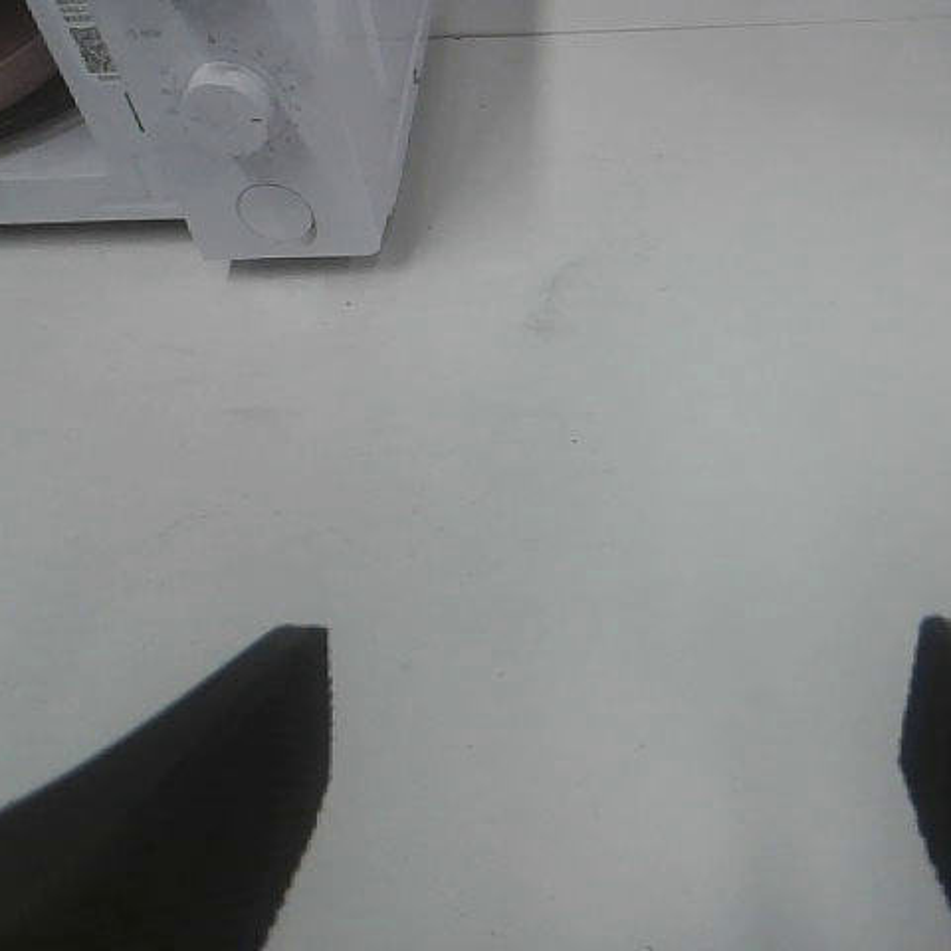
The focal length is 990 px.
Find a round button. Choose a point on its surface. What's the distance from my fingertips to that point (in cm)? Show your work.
Where the fingertips would meet: at (619, 695), depth ≈ 12.0 cm
Round button: at (228, 107), depth ≈ 43.1 cm
Forward = object depth - fingertip depth = 43.1 - 12.0 = 31.1 cm
Right of the fingertips ≈ -16.8 cm
Down from the fingertips ≈ -17.4 cm
Straight-line distance = sqrt(forward^2 + right^2 + down^2) = sqrt(31.1^2 + (-16.8)^2 + (-17.4)^2) = 39.4 cm
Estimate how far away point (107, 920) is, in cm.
6.9
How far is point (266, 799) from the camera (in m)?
0.099
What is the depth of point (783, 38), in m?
0.673
